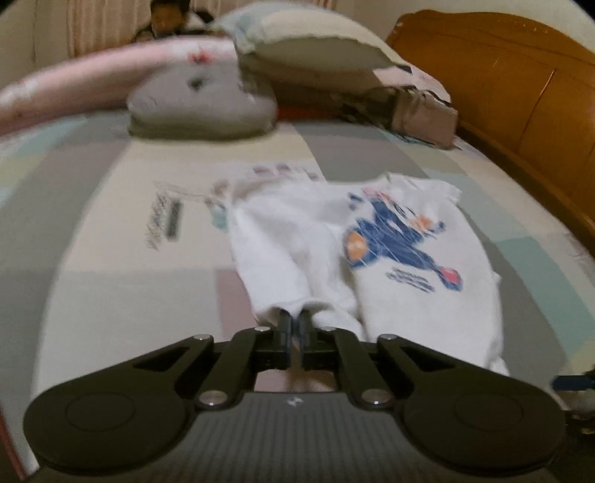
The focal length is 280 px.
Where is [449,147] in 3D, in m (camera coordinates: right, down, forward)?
(0.463, -0.308, 0.702)

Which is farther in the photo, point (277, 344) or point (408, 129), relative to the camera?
point (408, 129)

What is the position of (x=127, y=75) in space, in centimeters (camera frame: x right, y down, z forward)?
(-44.9, -46.9, 53.4)

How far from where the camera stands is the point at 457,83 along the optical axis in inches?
34.66

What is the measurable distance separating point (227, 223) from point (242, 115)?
0.890 ft

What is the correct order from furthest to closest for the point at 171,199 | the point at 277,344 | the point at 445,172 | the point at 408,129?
the point at 408,129
the point at 445,172
the point at 171,199
the point at 277,344

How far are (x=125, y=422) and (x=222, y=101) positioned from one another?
540 mm

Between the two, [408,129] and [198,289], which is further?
[408,129]

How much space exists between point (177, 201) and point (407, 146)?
56.7cm

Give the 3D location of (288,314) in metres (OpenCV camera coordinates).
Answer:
(-0.003, 0.031, 0.132)

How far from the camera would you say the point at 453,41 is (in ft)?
2.83

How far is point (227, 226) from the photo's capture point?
0.994 ft

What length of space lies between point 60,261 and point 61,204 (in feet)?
0.42

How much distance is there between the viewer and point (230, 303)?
0.23 meters

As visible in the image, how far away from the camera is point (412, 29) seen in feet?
3.66

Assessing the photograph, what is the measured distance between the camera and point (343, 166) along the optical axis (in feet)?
1.52

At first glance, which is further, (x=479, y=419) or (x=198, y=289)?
(x=198, y=289)

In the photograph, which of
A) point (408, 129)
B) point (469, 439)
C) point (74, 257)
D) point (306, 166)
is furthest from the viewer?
point (408, 129)

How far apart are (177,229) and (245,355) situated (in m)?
0.24

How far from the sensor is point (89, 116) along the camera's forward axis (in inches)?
22.39

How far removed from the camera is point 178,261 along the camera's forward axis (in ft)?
0.84

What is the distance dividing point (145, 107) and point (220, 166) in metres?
0.21

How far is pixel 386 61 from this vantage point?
56.5 cm
